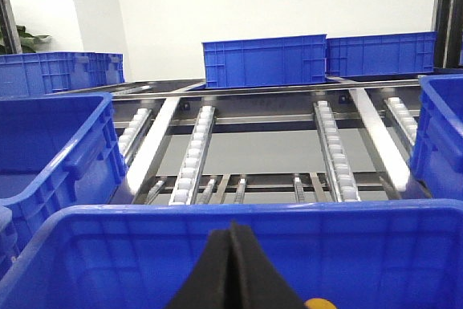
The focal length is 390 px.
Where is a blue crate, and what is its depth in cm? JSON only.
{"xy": [403, 54], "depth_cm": 173.6}
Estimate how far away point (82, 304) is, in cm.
46.0
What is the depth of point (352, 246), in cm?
41.3
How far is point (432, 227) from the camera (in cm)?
39.5
